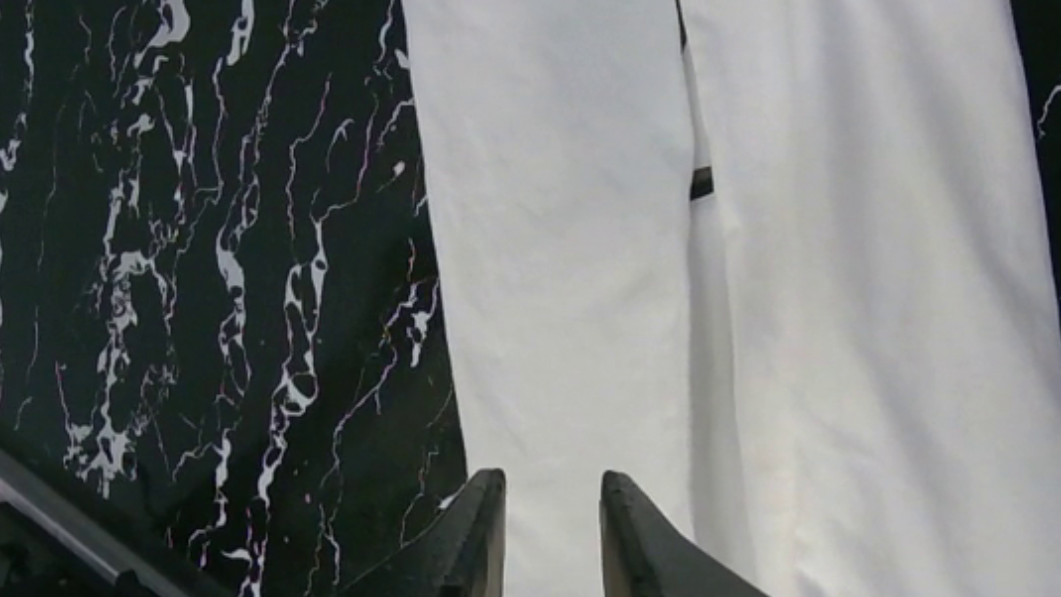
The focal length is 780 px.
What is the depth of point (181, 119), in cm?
41.6
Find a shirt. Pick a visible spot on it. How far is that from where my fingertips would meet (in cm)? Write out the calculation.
Where the fingertips would meet: pixel (550, 490), depth ≈ 14.9 cm
Shirt: pixel (572, 203), depth ≈ 31.5 cm
Forward = object depth − fingertip depth = 31.5 − 14.9 = 16.6 cm
Right of the fingertips ≈ 0.7 cm
Down from the fingertips ≈ -9.5 cm
Straight-line distance = √(forward² + right² + down²) = √(16.6² + 0.7² + (-9.5)²) = 19.1 cm
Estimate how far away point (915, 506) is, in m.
0.27
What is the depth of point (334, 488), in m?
0.40
